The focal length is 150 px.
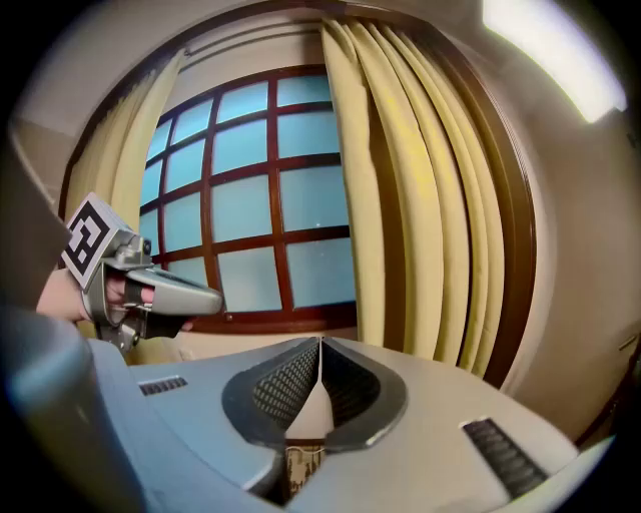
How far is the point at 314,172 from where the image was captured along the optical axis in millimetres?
475

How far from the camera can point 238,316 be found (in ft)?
1.62

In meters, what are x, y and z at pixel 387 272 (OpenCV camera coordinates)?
(0.156, 0.037, 0.352)

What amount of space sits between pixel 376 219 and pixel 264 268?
1.229ft

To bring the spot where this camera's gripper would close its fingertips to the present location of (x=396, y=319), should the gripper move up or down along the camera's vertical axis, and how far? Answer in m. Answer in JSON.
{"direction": "down", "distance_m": 0.113}

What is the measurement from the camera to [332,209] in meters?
0.48

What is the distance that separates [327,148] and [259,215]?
0.34 m

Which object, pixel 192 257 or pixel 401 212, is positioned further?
pixel 192 257

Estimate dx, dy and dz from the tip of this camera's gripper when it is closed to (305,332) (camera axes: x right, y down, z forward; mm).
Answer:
(-54, 210, 387)

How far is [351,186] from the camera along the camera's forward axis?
0.32 metres

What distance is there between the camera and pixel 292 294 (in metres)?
0.49

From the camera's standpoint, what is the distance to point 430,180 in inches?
11.17

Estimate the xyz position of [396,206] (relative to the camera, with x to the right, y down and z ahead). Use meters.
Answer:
(0.181, -0.125, 0.344)

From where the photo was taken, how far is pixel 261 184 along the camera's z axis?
470 mm

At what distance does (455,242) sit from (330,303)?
411mm

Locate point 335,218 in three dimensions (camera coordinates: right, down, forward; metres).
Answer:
(0.039, -0.125, 0.486)

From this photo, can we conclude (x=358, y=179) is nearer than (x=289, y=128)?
Yes

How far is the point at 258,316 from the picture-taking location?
495 millimetres

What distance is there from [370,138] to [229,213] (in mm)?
498

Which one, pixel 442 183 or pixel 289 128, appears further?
pixel 289 128

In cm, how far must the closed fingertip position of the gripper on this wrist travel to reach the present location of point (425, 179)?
37.1

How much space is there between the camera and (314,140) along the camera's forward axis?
46.6 cm

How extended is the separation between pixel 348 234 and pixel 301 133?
1.363 feet

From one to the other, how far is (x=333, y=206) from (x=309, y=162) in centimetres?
17.9

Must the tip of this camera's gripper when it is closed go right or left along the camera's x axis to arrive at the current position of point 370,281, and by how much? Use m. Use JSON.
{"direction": "right", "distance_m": 0.114}
